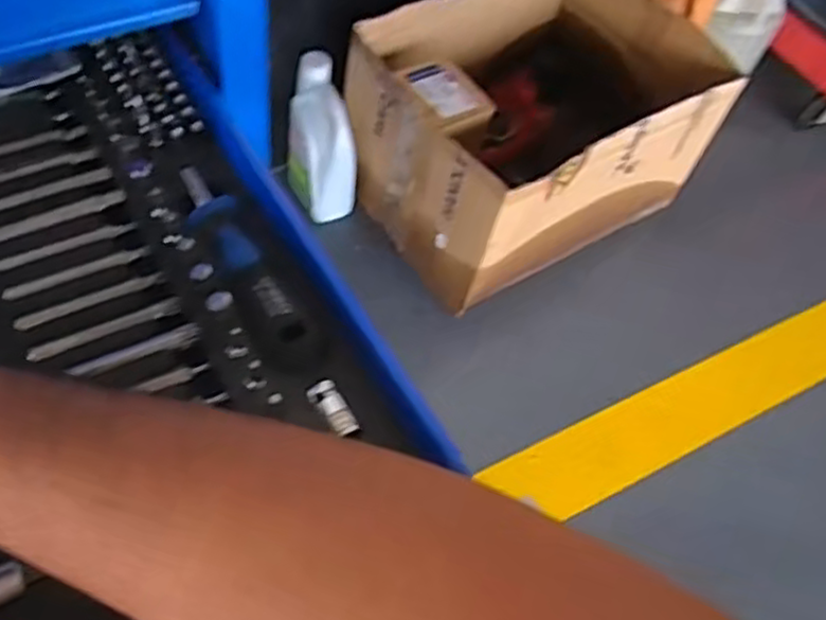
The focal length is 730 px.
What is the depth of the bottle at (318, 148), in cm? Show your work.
Opposite edges: (321, 50), (321, 224)
Actual size ~ 25.4 cm
Apparent size = 224 - 50 = 174 px
Distance = focal length * actual size / apparent size = 730 * 25.4 / 174 = 106.6 cm
